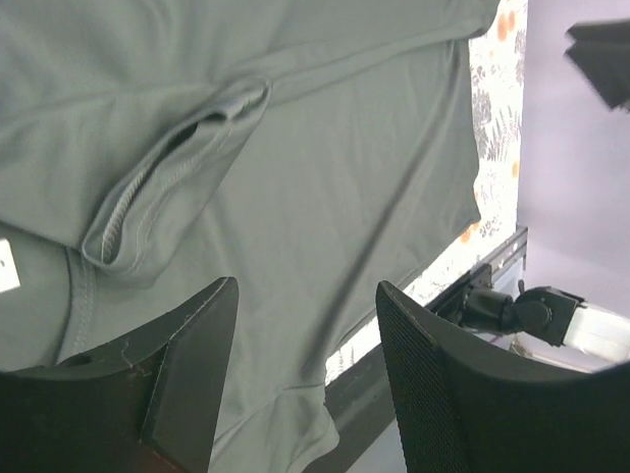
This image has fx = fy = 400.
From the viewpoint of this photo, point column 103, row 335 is 22.4 cm away.
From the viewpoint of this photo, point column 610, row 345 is 47.4 cm away.
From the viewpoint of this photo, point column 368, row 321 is 42.5 cm away.
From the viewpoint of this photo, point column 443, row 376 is 7.3 cm away.
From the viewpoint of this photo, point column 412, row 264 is 47.9 cm away.
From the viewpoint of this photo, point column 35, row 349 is 19.9 cm away.
